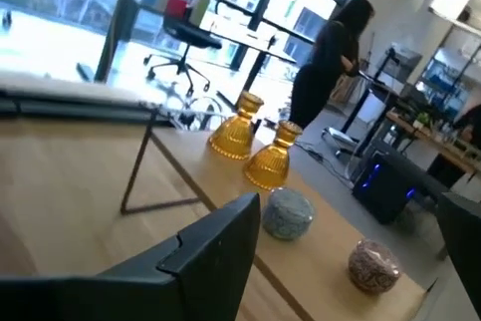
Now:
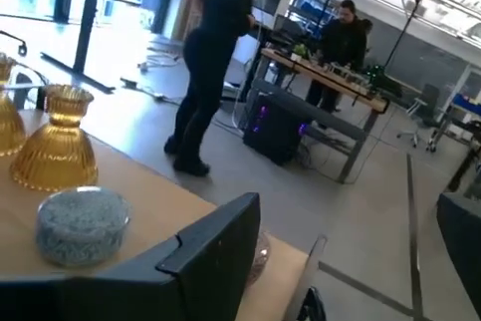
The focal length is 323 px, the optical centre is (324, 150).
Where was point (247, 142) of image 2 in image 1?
[355, 194]
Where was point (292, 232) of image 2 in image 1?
hidden
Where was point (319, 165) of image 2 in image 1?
[423, 235]
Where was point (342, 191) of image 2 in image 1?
[439, 269]
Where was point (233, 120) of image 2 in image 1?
[346, 171]
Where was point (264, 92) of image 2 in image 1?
[380, 151]
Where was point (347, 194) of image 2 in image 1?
[445, 273]
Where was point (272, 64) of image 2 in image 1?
[393, 127]
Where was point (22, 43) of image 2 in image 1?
[208, 82]
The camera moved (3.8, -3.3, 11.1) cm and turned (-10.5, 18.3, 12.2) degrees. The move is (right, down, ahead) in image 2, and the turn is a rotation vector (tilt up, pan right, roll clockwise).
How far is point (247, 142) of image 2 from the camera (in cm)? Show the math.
Match in image 1: (355, 194)
Lens distortion: small
Without the rotation = (355, 194) rotated by (10.5, -18.3, -12.2) degrees = (254, 138)
Parallax in x = 254 - 247 = 7 px, too small to triangulate
Estimated depth ≈ 310.8 cm
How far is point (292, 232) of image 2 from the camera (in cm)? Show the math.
Match in image 1: hidden, so can't triangulate
Estimated depth ≈ 216.4 cm
